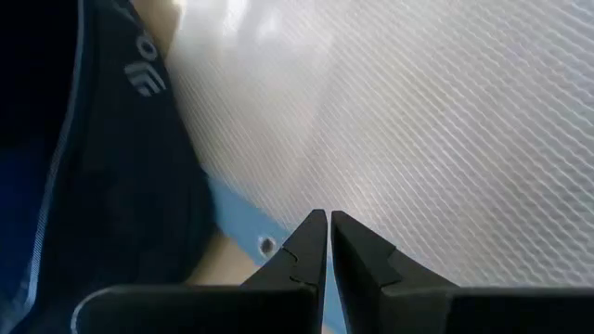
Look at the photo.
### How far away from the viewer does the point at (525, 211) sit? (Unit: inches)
It's about 4.5in away.

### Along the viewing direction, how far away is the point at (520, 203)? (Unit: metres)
It's 0.115m away.

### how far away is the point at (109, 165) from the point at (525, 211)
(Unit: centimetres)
Roughly 20.2cm.

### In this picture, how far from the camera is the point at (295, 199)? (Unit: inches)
It's about 6.8in away.

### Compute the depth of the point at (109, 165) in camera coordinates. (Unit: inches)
Estimated at 6.6in.

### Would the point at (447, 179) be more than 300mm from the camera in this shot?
nope

